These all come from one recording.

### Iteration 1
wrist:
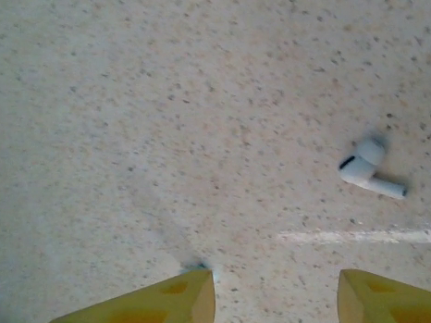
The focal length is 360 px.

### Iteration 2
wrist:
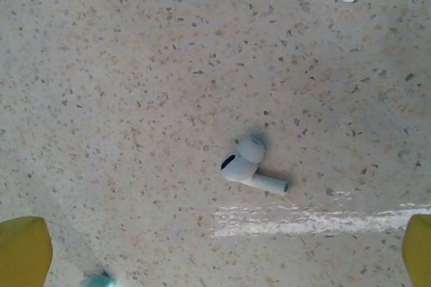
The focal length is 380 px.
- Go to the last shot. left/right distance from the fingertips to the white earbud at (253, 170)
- right: 1.3 cm
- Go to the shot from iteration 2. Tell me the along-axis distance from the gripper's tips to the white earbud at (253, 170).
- around 6.9 cm
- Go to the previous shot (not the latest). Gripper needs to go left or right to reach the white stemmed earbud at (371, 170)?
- right
